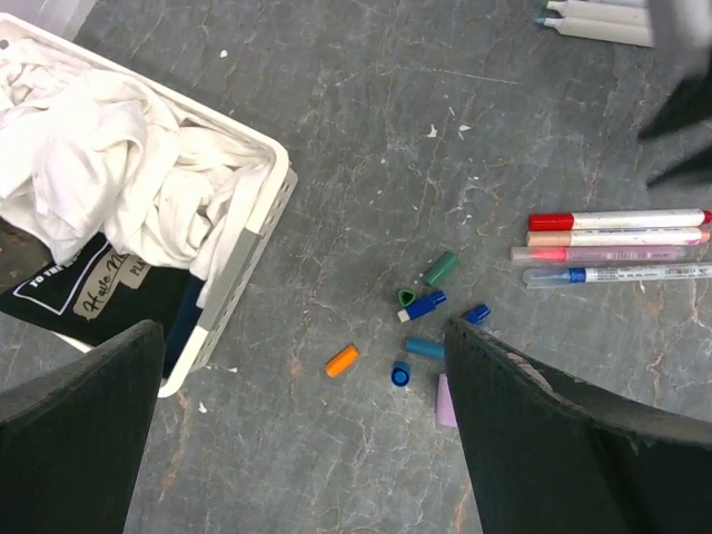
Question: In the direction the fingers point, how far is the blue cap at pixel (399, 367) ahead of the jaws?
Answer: Approximately 9.6cm.

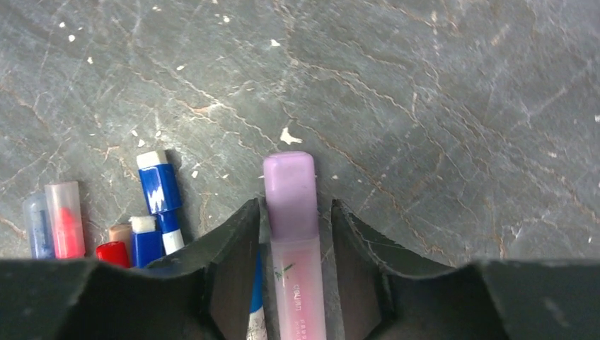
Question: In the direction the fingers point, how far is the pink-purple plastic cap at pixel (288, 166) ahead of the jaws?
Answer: Approximately 0.7cm.

